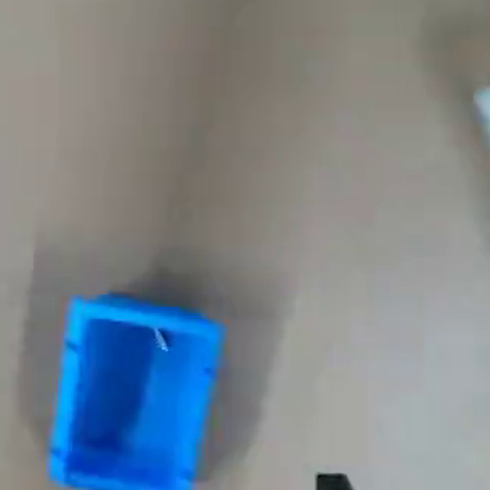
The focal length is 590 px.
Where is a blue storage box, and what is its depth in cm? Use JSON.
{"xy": [141, 361], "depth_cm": 52.5}
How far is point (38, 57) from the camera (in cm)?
48.4
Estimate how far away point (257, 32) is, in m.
0.477
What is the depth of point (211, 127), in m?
0.491
